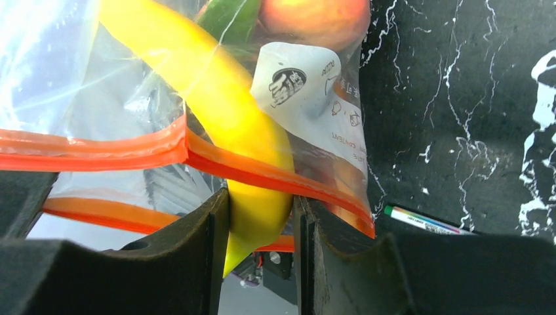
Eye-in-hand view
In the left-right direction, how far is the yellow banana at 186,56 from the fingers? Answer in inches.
left: 1.2 inches
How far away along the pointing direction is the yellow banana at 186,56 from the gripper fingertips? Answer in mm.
27 millimeters
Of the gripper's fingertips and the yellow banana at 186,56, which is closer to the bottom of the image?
the gripper's fingertips
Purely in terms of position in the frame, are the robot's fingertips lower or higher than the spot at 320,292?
higher
